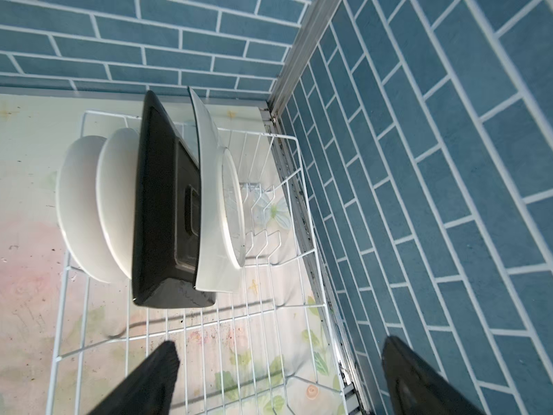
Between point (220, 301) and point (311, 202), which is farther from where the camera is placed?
point (311, 202)

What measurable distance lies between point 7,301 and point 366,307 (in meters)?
0.567

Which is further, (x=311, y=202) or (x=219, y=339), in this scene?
(x=311, y=202)

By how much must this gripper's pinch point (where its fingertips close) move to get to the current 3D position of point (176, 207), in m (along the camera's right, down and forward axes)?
(-0.110, -0.053, 0.168)

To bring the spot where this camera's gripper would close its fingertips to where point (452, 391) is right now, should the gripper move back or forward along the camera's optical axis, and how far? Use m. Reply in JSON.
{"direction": "back", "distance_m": 0.031}

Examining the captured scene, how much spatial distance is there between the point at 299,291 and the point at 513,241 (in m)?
0.330

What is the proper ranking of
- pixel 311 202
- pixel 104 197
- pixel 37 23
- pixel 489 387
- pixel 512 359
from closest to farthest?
pixel 104 197, pixel 512 359, pixel 489 387, pixel 37 23, pixel 311 202

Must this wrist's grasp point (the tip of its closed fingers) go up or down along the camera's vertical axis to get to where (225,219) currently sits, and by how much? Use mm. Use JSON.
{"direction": "up", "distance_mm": 41}

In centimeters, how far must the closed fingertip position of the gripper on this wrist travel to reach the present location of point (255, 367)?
36.5

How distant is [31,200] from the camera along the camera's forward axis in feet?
1.188

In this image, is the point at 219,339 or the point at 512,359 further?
the point at 219,339

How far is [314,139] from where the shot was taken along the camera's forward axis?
542 millimetres

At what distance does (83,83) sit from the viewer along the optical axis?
0.456 m

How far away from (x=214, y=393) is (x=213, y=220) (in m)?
0.286

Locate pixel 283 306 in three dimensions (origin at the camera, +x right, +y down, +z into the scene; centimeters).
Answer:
(1.4, 17.9, 44.4)

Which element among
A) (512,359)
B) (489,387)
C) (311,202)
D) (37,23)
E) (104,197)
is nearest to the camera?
(104,197)

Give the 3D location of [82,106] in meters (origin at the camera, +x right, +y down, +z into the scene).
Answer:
(-0.355, -0.172, 0.437)

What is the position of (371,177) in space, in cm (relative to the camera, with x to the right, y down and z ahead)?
(16.5, -4.8, 40.9)

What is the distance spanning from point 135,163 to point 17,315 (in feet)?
0.859

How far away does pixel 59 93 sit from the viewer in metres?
0.439

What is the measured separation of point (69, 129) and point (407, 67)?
1.821 feet

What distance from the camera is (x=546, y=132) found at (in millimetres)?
222

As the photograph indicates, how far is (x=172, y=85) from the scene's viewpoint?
1.690 feet

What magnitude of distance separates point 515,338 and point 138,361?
1.600ft

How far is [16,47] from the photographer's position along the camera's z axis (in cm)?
37.4

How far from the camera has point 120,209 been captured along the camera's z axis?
25.0 centimetres

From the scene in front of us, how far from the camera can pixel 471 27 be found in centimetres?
26.5
